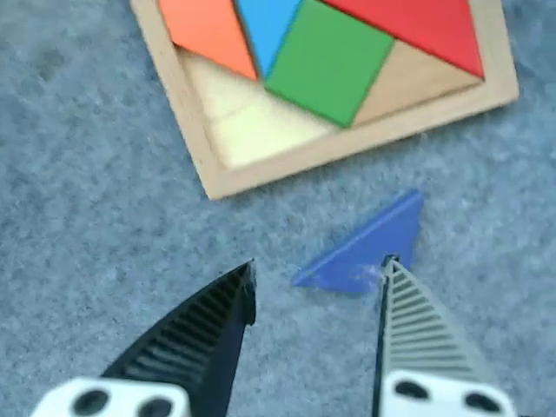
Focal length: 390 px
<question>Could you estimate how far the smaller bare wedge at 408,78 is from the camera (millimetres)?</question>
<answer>About 139 millimetres.</answer>
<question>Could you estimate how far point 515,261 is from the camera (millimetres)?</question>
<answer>About 162 millimetres.</answer>
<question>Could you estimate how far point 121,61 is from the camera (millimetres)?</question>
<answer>About 158 millimetres.</answer>
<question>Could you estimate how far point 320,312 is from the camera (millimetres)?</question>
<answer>About 179 millimetres.</answer>
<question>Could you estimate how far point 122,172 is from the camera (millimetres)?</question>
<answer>About 171 millimetres.</answer>
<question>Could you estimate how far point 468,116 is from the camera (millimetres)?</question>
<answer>About 148 millimetres.</answer>
